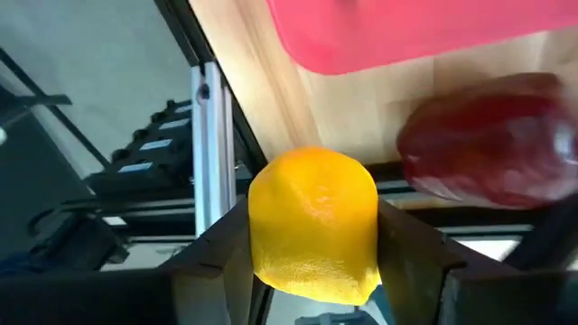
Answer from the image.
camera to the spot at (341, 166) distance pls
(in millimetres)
The spot at (341, 166) sits about 90 millimetres away.
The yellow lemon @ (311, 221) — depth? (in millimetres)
Close to 86 millimetres.
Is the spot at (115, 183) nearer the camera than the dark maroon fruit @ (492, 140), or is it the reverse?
It looks like the dark maroon fruit @ (492, 140) is nearer.
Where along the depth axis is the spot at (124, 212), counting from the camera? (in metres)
It's roughly 0.314 metres from the lens.
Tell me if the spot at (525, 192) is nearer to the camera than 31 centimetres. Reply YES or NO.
YES
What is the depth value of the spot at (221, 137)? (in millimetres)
Approximately 203 millimetres.
